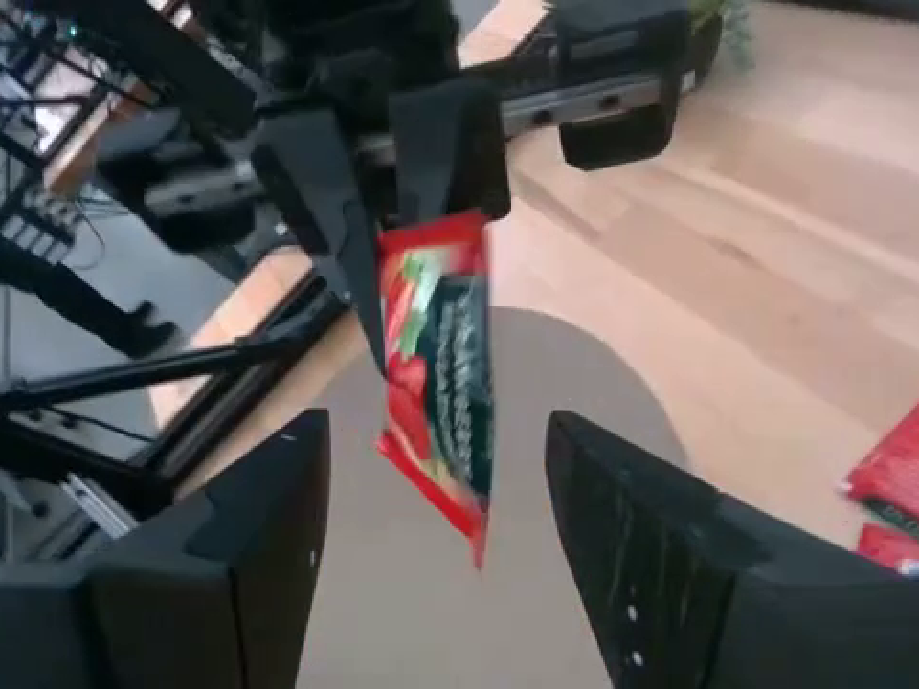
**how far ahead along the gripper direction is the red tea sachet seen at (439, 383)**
1.0 inches from the fingertips.

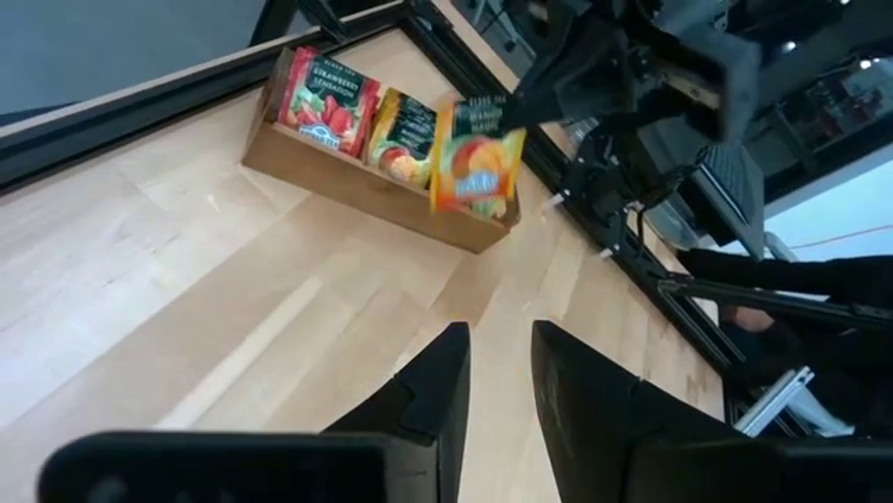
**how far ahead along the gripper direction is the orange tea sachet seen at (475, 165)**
8.4 inches from the fingertips.

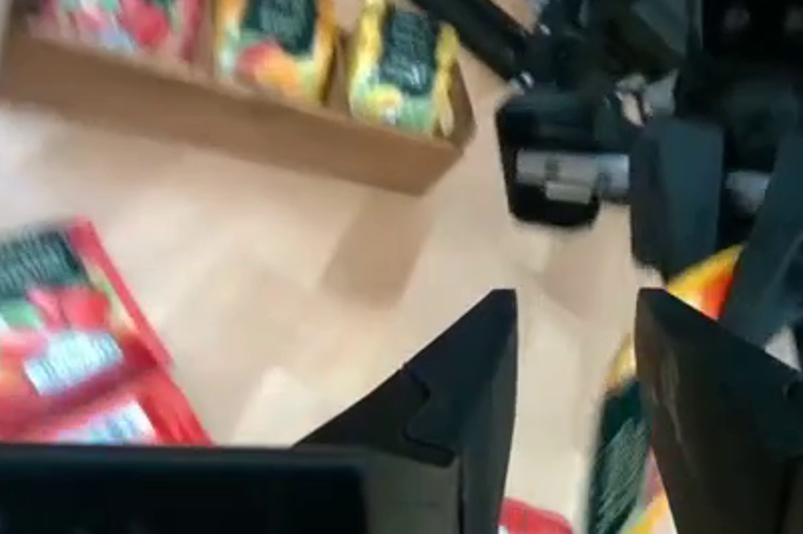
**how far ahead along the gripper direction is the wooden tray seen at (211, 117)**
9.3 inches from the fingertips.

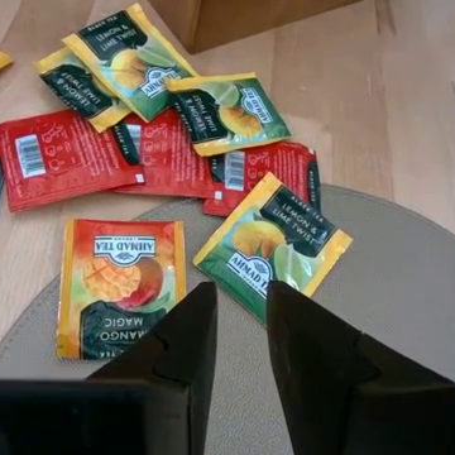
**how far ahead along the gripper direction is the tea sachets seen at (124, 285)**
3.8 inches from the fingertips.

